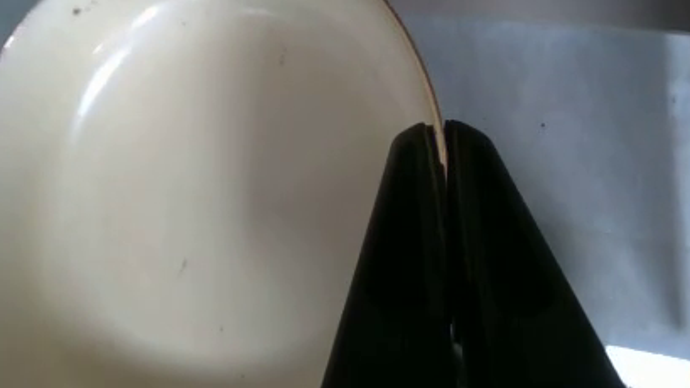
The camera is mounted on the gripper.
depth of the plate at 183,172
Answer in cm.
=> 17.0 cm
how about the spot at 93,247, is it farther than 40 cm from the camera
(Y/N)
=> N
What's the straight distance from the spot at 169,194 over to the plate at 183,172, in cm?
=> 0.8 cm
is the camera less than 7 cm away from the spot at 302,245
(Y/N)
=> N
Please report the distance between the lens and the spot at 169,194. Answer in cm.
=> 17.1 cm
